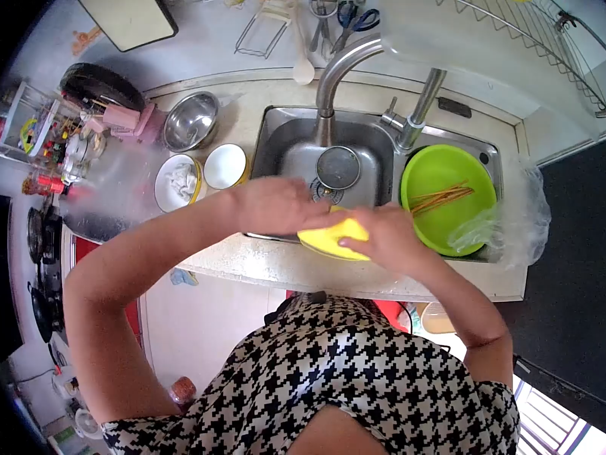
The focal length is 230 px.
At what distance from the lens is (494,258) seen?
1.504 feet

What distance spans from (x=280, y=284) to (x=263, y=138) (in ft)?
1.288

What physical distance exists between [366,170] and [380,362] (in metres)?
0.628

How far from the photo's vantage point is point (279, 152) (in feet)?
2.318

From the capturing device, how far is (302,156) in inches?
29.24

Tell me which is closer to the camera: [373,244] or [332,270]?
[373,244]

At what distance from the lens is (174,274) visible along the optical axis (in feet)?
4.352

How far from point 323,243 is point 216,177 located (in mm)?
349

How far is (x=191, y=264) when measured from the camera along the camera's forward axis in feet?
1.877

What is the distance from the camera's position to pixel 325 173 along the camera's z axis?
29.34 inches

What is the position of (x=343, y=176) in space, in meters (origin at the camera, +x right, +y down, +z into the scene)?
(0.131, -0.168, 0.738)

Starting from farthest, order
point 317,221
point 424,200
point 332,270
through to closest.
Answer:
point 424,200 > point 332,270 > point 317,221

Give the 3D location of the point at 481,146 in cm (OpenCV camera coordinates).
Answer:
(53.7, -25.6, 52.4)

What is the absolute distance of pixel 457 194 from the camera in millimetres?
590

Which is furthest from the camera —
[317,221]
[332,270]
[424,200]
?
[424,200]

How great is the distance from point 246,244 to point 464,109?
725mm

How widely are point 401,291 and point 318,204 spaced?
35.8 centimetres

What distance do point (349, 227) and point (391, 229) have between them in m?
0.059

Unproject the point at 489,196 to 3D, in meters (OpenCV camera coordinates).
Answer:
(0.563, -0.098, 0.533)

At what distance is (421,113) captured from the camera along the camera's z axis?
1.319 feet

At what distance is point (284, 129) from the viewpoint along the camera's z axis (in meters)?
0.630

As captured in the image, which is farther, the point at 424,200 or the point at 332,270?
the point at 424,200
